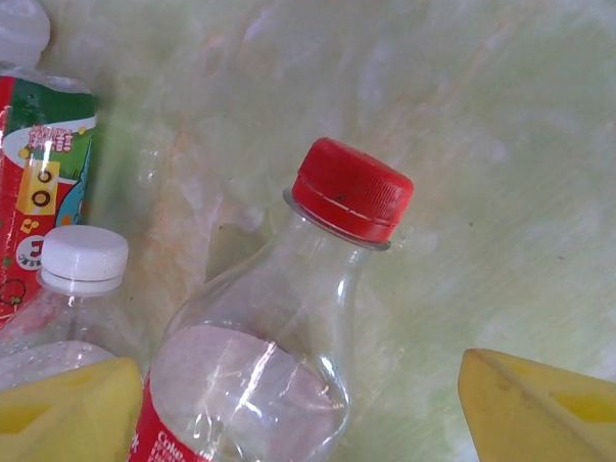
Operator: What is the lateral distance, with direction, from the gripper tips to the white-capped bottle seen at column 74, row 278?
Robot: Roughly 8.6 cm to the left.
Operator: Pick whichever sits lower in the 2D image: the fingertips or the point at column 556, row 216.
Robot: The fingertips are lower in the 2D image.
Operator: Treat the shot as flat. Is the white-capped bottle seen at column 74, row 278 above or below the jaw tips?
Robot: The white-capped bottle seen at column 74, row 278 appears above the jaw tips in the shot.
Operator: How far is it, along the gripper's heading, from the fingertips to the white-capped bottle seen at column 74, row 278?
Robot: Estimated 6.0 cm.
